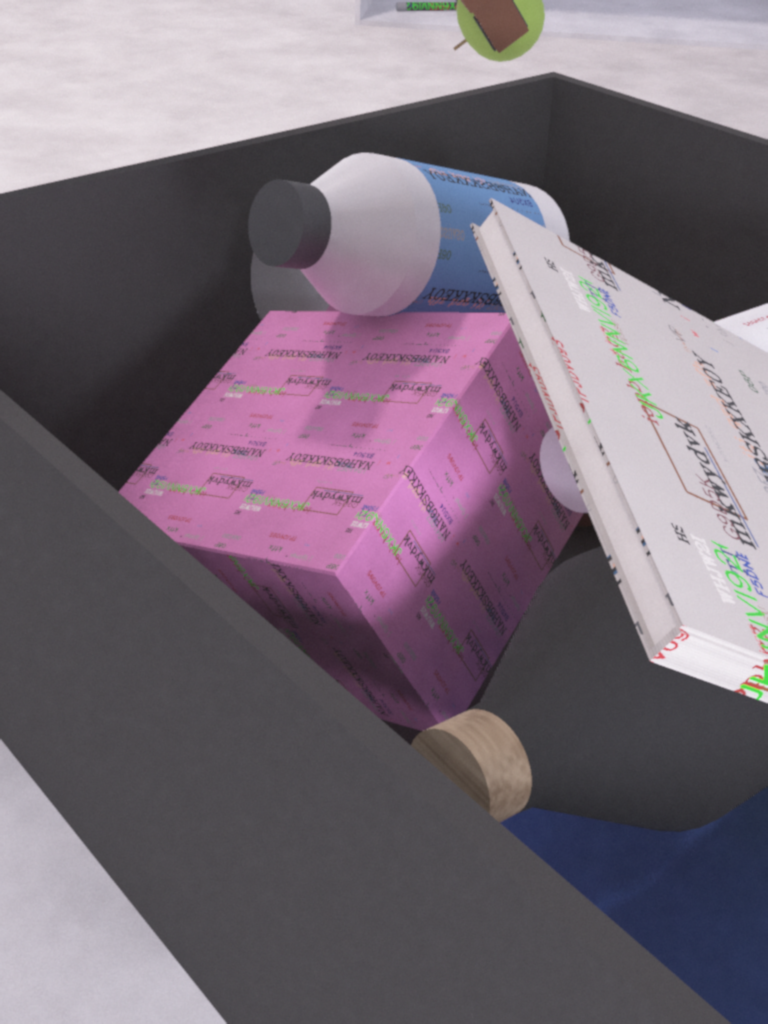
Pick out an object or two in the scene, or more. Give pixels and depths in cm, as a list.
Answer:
- box (370, 496): 40.9 cm

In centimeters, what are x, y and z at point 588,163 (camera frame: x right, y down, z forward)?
(11.0, -18.7, 67.7)

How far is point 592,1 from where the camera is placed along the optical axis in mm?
1560

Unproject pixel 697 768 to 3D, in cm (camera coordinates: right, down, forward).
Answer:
(8.6, 7.1, 34.7)

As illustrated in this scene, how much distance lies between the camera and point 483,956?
0.250 meters

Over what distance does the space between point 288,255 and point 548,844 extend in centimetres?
22.4

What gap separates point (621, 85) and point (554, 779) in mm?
1084

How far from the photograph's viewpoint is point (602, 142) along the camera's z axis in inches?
26.16

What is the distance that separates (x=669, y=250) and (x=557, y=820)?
0.332 meters

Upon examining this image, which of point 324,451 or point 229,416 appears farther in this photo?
point 229,416

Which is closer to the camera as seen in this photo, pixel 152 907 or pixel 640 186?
pixel 152 907

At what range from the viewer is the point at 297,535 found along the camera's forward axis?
1.350 ft

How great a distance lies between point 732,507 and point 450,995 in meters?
0.123

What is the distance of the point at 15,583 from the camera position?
407 mm

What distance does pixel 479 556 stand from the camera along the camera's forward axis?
44.4 cm

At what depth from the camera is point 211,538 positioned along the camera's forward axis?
432 mm

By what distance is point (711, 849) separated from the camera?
1.469 ft

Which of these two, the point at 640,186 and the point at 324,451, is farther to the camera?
the point at 640,186
